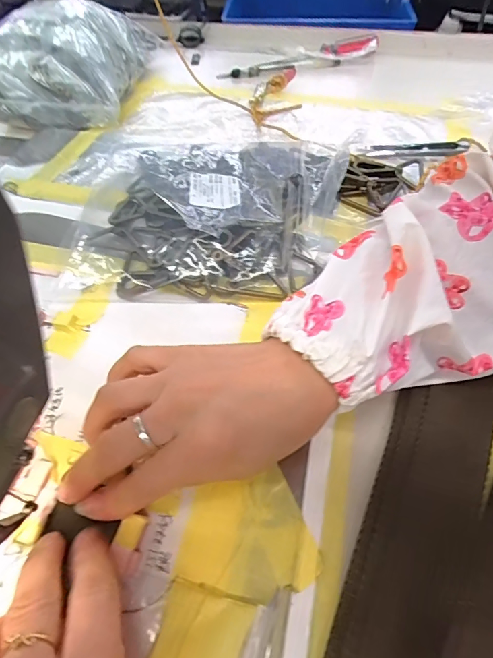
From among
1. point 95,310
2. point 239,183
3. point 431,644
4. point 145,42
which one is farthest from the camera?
point 145,42

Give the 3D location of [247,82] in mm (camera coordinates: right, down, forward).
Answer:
(1, -321, 529)

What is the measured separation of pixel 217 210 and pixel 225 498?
20.7cm

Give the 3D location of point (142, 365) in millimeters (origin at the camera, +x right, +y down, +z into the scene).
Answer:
(-53, 18, 208)

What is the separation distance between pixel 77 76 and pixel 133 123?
6.8cm

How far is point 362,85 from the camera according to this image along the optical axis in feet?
1.82

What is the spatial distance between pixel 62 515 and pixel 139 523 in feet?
0.12

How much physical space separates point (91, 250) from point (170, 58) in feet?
1.38

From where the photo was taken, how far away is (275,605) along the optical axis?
0.582ft

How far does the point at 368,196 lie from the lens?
35.2 centimetres

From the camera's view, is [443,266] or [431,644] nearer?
[431,644]

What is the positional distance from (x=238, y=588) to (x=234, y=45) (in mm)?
686

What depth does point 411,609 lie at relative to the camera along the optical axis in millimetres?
167

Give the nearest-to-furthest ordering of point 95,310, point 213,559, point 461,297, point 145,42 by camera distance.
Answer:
1. point 213,559
2. point 461,297
3. point 95,310
4. point 145,42

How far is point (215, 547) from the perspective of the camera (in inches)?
7.55

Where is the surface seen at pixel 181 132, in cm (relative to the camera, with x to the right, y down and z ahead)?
(-7.1, -21.4, 44.2)

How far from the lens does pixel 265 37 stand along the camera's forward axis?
1.947ft

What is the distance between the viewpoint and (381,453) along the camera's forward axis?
0.707 feet

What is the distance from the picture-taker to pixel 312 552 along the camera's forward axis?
7.52 inches

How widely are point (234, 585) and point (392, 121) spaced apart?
0.47 metres

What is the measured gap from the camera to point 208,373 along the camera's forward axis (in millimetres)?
191

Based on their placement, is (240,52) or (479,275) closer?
(479,275)

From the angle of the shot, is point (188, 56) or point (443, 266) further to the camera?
point (188, 56)
